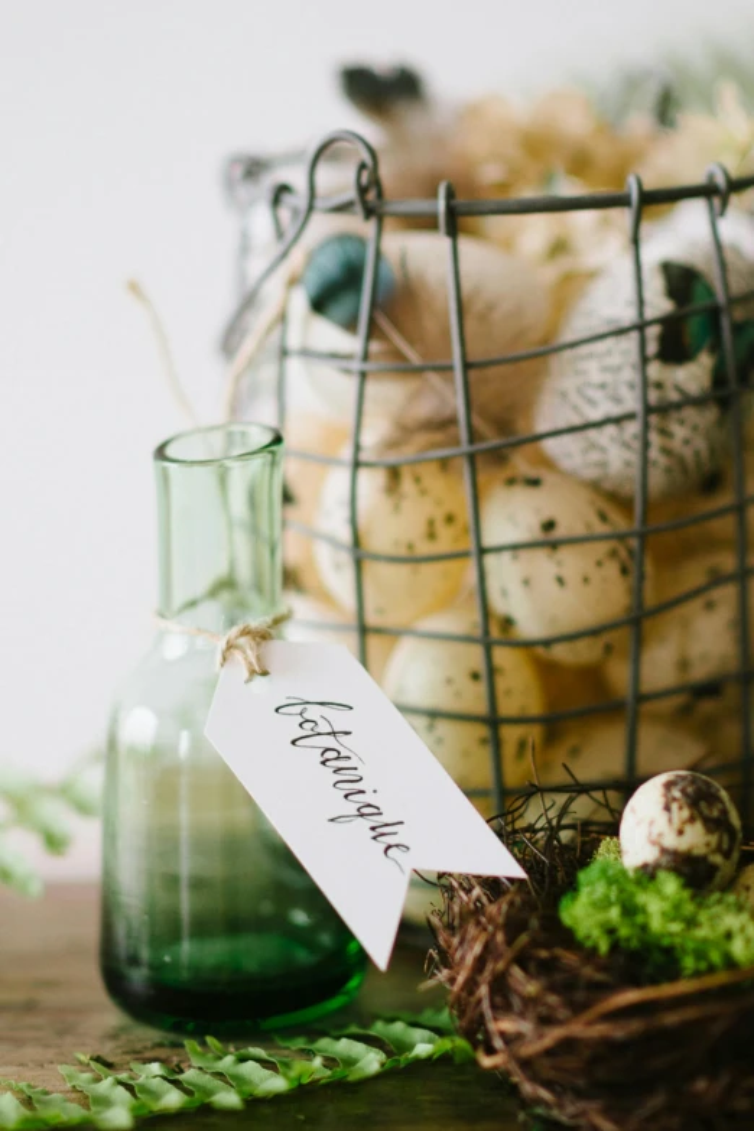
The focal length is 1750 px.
The egg at [418, 321] width, in centimeters? A rough figure will do.
Roughly 4 centimeters.
What's the span of the green glass bottle along its longest direction, in centimeters? A rough figure will do.
Roughly 12 centimeters.
Could you tell me the width of the white paper tag, in centimeters? A rough figure will do.
Roughly 3 centimeters.
